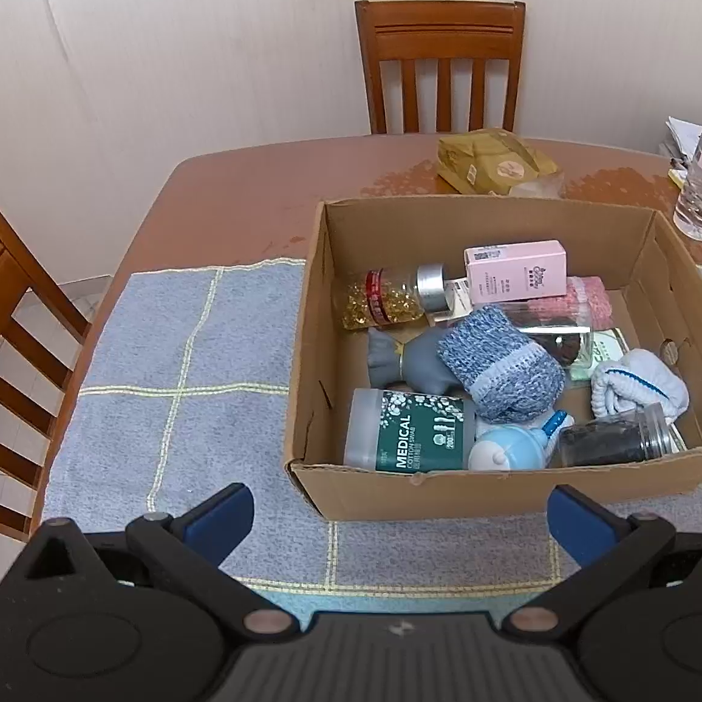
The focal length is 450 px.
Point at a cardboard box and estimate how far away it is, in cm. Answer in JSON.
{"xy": [661, 297], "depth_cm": 32.0}
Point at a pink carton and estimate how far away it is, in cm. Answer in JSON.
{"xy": [532, 269], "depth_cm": 31.7}
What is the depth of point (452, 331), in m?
0.284
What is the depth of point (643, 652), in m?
0.047
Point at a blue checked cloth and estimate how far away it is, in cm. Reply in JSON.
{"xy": [181, 404], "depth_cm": 32.6}
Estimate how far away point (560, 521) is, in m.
0.124
